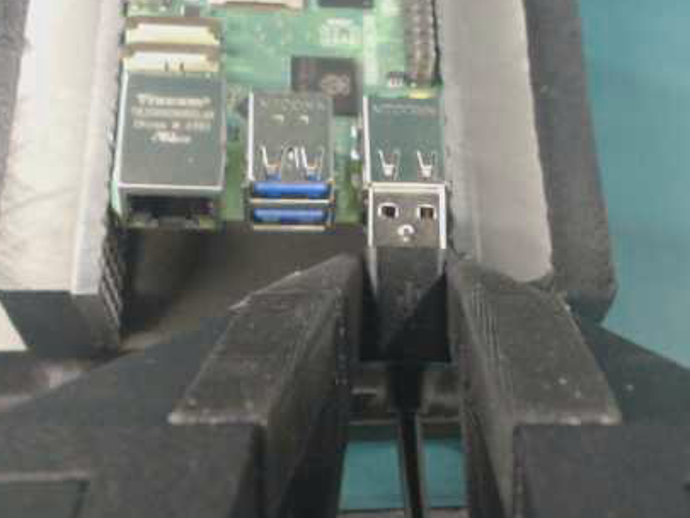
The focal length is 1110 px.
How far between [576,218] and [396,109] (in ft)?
0.12

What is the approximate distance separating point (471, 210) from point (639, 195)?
8.7 centimetres

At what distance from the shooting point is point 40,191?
0.18 meters

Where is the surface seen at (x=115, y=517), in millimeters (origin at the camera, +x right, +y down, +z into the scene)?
(-16, 18, 77)

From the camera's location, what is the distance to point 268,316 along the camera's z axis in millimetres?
122

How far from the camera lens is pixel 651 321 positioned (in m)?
0.24

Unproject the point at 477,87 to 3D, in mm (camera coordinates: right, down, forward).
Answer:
(23, -30, 195)

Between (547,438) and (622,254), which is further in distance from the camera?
(622,254)

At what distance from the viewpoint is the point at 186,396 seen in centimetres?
9.5

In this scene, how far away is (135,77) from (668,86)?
0.15 meters

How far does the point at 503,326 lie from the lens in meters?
0.12

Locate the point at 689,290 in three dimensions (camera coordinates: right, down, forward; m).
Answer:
(0.077, 0.007, 0.243)

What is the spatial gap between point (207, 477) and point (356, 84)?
122 mm

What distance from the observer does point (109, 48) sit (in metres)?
0.20

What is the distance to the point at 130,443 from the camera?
0.283ft

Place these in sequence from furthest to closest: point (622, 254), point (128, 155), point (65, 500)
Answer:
point (622, 254)
point (128, 155)
point (65, 500)

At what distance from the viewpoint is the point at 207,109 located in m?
0.18

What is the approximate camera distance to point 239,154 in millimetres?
185

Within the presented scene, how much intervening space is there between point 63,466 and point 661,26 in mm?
235

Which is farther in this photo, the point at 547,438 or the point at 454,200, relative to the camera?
the point at 454,200

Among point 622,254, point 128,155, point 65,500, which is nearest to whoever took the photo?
point 65,500

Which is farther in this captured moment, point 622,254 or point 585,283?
point 622,254

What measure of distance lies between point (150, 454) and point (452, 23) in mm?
135
